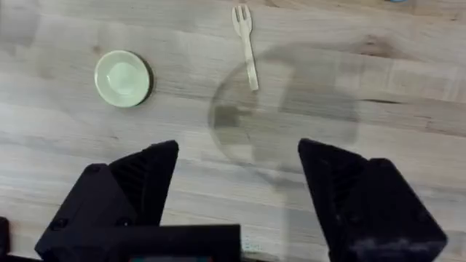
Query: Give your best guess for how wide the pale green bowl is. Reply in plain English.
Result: 8.0 cm or so.
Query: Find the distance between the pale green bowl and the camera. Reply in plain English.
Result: Somewhere near 38.2 cm.
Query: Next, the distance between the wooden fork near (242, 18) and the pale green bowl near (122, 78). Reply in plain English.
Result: Best guess: 18.9 cm.
